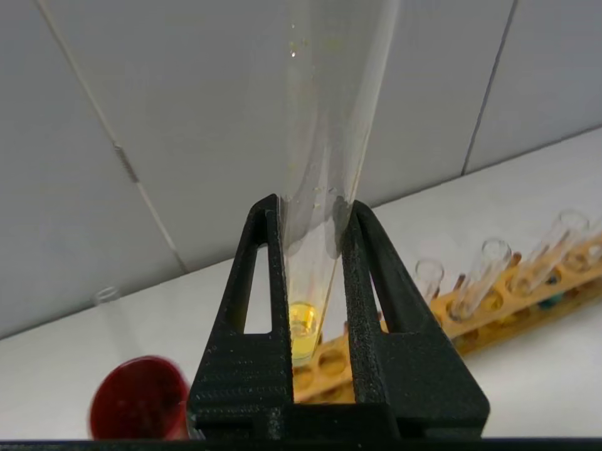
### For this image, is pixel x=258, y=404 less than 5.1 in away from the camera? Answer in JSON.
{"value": true}

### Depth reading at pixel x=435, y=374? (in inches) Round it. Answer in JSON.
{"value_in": 3}

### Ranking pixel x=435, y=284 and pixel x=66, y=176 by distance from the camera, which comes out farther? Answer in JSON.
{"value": "pixel x=435, y=284"}

